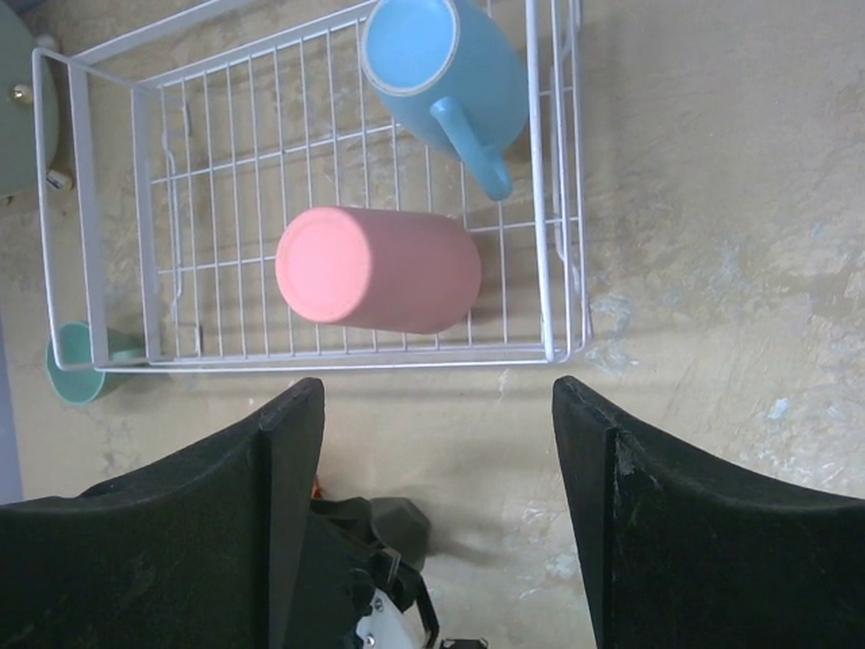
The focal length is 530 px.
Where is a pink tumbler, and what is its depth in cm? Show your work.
Position in the image: (379, 271)
Opposite edges: (374, 329), (383, 210)
Span in the image = √((383 - 374)² + (329 - 210)²) = 119 px
True span ≈ 6.8 cm
Depth = focal length × true span / span in the image = 530 × 6.8 / 119 = 30.3 cm
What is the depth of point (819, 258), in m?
0.332
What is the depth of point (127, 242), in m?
0.579
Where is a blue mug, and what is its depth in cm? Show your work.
Position in the image: (445, 73)
Opposite edges: (413, 135), (500, 29)
Span in the image = √((500 - 413)² + (135 - 29)²) = 137 px
True span ≈ 7.4 cm
Depth = focal length × true span / span in the image = 530 × 7.4 / 137 = 28.6 cm
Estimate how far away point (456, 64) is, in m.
0.268
